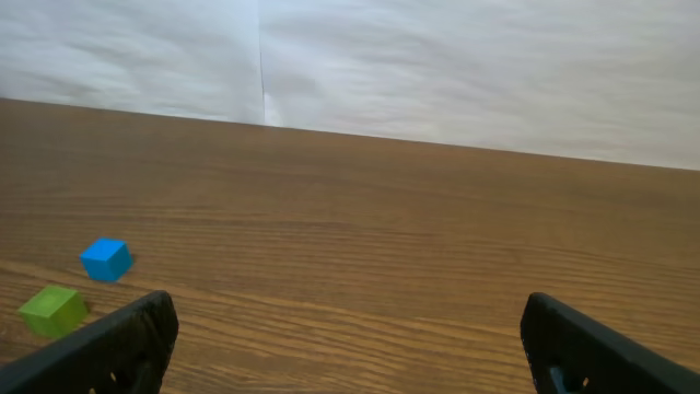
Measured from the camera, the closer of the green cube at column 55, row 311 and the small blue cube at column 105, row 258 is the green cube.
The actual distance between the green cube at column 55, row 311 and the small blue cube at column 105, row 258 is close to 61 mm.
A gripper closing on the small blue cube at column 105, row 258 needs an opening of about 41 mm.
